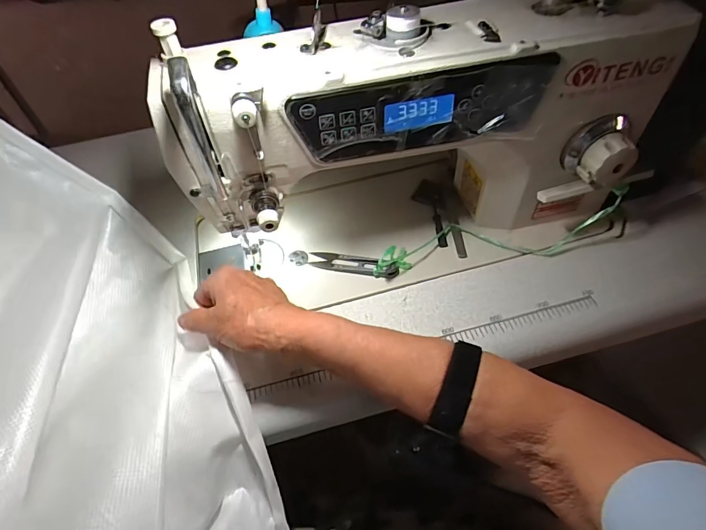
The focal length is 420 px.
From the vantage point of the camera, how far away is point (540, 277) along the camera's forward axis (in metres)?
0.431

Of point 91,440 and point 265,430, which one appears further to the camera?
point 265,430

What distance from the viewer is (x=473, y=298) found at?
42.3cm

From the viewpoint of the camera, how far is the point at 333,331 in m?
0.325

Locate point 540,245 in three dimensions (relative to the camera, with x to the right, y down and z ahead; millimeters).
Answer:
(196, -20, 444)

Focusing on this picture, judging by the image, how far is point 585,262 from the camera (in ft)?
1.386

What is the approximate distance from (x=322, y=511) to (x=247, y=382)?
0.704 feet

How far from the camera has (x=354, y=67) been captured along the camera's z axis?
0.994 ft

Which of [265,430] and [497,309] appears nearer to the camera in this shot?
[265,430]

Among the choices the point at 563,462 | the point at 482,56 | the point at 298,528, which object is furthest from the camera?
the point at 298,528

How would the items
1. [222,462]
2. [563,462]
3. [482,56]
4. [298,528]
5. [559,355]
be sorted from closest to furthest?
1. [563,462]
2. [482,56]
3. [222,462]
4. [559,355]
5. [298,528]

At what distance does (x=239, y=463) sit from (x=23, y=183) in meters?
0.318

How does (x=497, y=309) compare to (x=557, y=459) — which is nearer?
(x=557, y=459)

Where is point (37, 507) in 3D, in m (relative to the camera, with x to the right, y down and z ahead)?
(-0.208, 0.159, 0.279)

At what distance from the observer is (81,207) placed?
421mm

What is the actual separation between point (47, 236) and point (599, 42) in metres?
0.491

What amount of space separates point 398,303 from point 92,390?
0.285 m

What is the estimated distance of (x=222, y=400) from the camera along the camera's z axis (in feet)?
1.155

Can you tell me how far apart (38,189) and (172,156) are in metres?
0.177

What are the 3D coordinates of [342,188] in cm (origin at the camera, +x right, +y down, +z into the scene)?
(-1.3, -9.5, 52.6)

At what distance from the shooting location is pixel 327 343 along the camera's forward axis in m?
0.320

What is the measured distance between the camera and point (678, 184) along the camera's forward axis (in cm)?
44.1

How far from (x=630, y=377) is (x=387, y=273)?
459 millimetres
